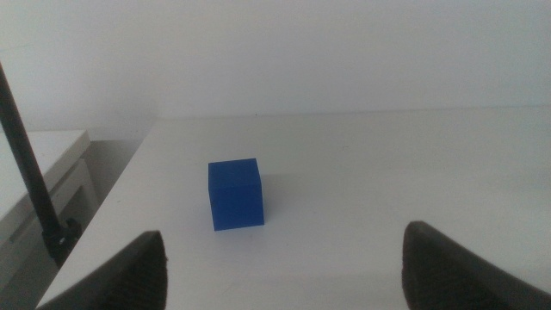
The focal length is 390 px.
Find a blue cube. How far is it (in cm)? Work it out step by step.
Pixel: (236, 194)
Edge pixels: (232, 160), (239, 228)
Size in the image = sqrt((239 - 232)^2 + (228 - 160)^2) = 68 px
Physical size ≈ 6.9 cm
Distance from the camera = focal length * physical size / size in the image = 390 * 6.9 / 68 = 39.6 cm
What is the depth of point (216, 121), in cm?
63.9
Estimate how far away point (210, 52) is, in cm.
59.5
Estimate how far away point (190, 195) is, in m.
0.445
